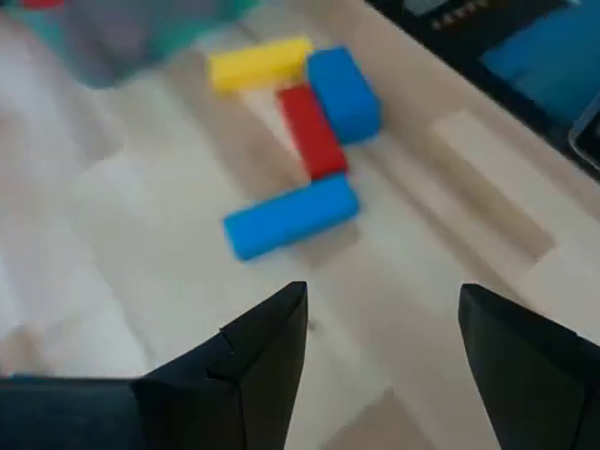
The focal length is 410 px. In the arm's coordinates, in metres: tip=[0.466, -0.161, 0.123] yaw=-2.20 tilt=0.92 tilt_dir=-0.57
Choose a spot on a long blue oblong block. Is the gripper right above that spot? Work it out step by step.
Long blue oblong block: at (298, 214)
Spot straight below the gripper: (386, 385)
Error right in the image ≈ -0.044 m
Error up in the image ≈ 0.088 m
Image right, in the arm's axes = (cos(yaw), sin(yaw)) = (cos(-2.20), sin(-2.20)) = (-0.589, -0.808)
Image up, in the arm's axes = (-sin(yaw), cos(yaw)) = (0.808, -0.589)
Move = error right · image right + error up · image up = -0.044 · (-0.589, -0.808) + 0.088 · (0.808, -0.589) = (0.097, -0.016) m
Goal = tip + move = (0.466, -0.161) + (0.097, -0.016) = (0.563, -0.177) m
Length of the move = √(0.097² + (-0.016)²) = 0.098 m
Lined up (within 0.02 m)? 0.098 ≥ 0.02, so no
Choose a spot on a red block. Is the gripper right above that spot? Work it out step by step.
Red block: at (314, 139)
Spot straight below the gripper: (386, 385)
Error right in the image ≈ -0.037 m
Error up in the image ≈ 0.141 m
Image right, in the arm's axes = (cos(yaw), sin(yaw)) = (cos(-2.20), sin(-2.20)) = (-0.589, -0.808)
Image up, in the arm's axes = (-sin(yaw), cos(yaw)) = (0.808, -0.589)
Move = error right · image right + error up · image up = -0.037 · (-0.589, -0.808) + 0.141 · (0.808, -0.589) = (0.136, -0.053) m
Goal = tip + move = (0.466, -0.161) + (0.136, -0.053) = (0.602, -0.214) m
Length of the move = √(0.136² + (-0.053)²) = 0.146 m
Lined up (within 0.02 m)? 0.146 ≥ 0.02, so no
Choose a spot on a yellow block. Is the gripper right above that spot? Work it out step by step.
Yellow block: at (266, 63)
Spot straight below the gripper: (386, 385)
Error right in the image ≈ -0.073 m
Error up in the image ≈ 0.213 m
Image right, in the arm's axes = (cos(yaw), sin(yaw)) = (cos(-2.20), sin(-2.20)) = (-0.589, -0.808)
Image up, in the arm's axes = (-sin(yaw), cos(yaw)) = (0.808, -0.589)
Move = error right · image right + error up · image up = -0.073 · (-0.589, -0.808) + 0.213 · (0.808, -0.589) = (0.215, -0.066) m
Goal = tip + move = (0.466, -0.161) + (0.215, -0.066) = (0.681, -0.227) m
Length of the move = √(0.215² + (-0.066)²) = 0.225 m
Lined up (within 0.02 m)? 0.225 ≥ 0.02, so no
